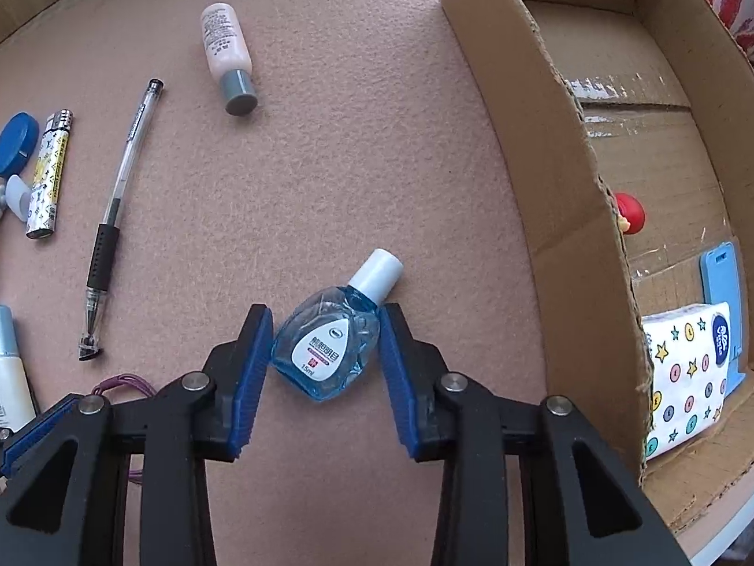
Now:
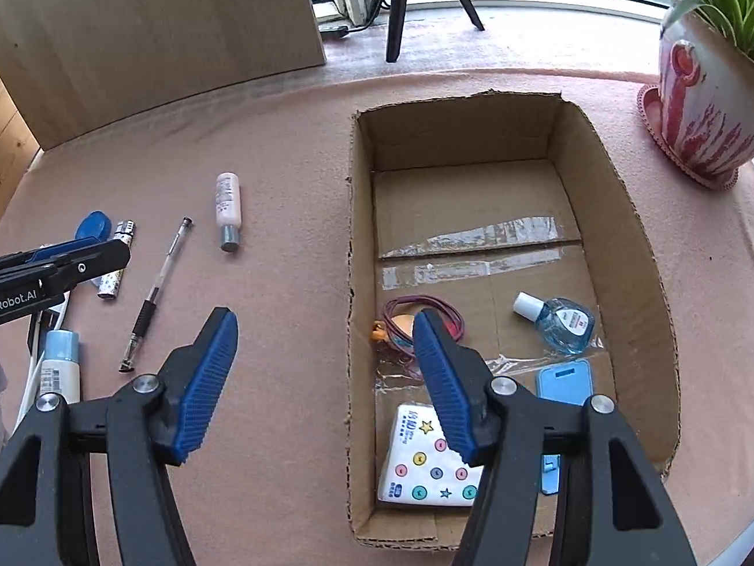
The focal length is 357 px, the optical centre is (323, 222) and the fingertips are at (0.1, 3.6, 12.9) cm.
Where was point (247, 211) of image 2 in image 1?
[259, 55]
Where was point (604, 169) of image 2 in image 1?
[715, 34]
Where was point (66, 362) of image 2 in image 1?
[1, 359]
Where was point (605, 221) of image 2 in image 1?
[720, 90]
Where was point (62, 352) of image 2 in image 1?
out of view
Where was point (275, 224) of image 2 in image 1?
[312, 65]
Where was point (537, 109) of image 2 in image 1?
out of view
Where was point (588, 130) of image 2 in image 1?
out of view
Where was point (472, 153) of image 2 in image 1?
out of view
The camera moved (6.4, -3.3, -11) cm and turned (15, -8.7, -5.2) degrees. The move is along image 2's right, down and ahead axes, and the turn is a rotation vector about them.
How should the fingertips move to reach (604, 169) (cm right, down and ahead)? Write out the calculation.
Same point in image 1: (715, 34)
Lens distortion: too large to triangulate
Depth by eye ≈ 17.7 cm
Right of the camera ≈ 18.2 cm
Down from the camera ≈ -3.4 cm
From the fingertips = (right, down, depth) − fingertips = (18.2, -3.4, 17.7) − (0.1, 3.6, 12.9) = (18.1, -7.0, 4.8) cm
If I closed now, would that point be between the fingertips? no
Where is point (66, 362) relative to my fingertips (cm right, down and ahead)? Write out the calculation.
Same point in image 1: (1, 359)
Lens distortion: too large to triangulate
Depth by eye ≈ 23.2 cm
Right of the camera ≈ -22.3 cm
Down from the camera ≈ 12.1 cm
From the fingertips = (right, down, depth) − fingertips = (-22.3, 12.1, 23.2) − (0.1, 3.6, 12.9) = (-22.4, 8.5, 10.3) cm
If I closed now, would that point be between the fingertips? no
